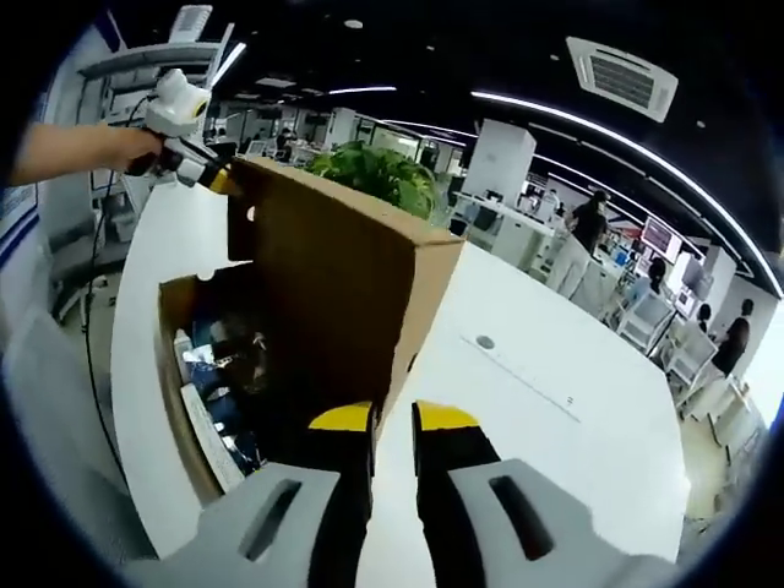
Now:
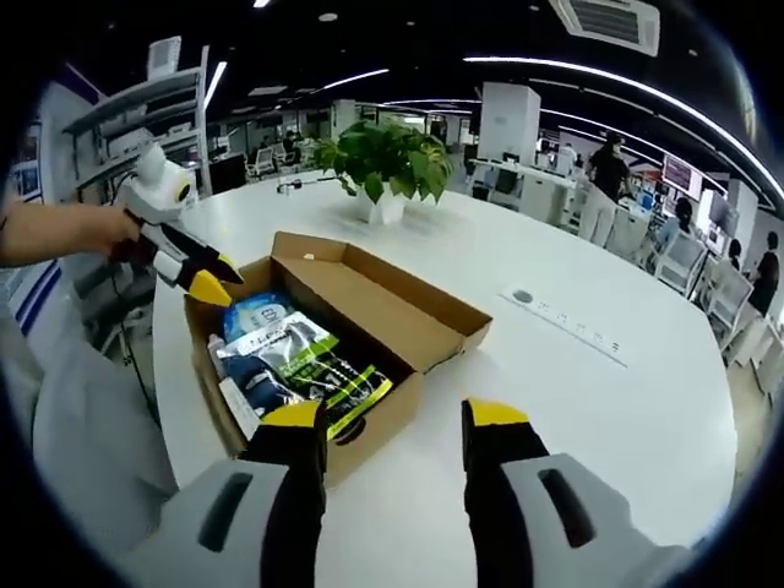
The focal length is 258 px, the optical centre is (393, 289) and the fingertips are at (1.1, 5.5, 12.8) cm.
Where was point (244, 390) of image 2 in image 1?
[206, 401]
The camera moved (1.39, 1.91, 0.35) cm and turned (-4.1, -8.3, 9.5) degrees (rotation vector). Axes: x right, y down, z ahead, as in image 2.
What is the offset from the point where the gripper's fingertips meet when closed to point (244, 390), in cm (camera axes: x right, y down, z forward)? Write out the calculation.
Match in image 1: (206, 401)
Lens distortion: too large to triangulate
Depth ~ 19.7 cm
Right of the camera ~ -13.8 cm
Down from the camera ~ 9.3 cm
From the fingertips = (right, down, depth) - fingertips = (-13.8, 9.3, 19.7) - (1.1, 5.5, 12.8) = (-14.9, 3.8, 6.9) cm
Between the fingers? no
